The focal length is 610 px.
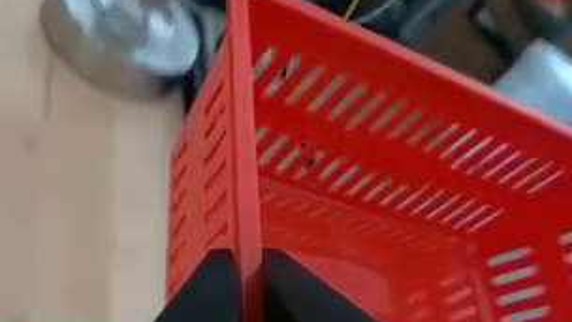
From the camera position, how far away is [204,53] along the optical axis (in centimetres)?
52.4

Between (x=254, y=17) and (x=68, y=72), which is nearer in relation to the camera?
(x=254, y=17)

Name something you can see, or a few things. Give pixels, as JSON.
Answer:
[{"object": "red mesh wall", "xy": [426, 241]}]

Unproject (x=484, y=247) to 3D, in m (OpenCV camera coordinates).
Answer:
(0.071, 0.032, 0.237)

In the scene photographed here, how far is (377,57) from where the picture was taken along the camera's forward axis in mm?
172

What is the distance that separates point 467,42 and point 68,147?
11.263ft

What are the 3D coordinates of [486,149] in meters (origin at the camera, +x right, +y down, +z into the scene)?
(0.062, -0.003, 0.207)

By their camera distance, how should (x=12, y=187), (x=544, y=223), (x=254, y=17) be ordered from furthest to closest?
(x=12, y=187) > (x=544, y=223) > (x=254, y=17)

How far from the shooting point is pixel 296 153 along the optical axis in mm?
192

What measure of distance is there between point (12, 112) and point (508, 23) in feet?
11.303

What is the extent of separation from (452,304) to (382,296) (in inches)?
1.16

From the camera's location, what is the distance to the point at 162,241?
0.391 meters

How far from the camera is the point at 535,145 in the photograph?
20.8cm

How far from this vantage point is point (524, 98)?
2999 mm

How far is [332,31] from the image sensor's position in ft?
0.534

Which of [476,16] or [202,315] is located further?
[476,16]

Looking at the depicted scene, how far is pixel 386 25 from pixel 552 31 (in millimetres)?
814

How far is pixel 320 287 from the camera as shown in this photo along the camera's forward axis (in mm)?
89
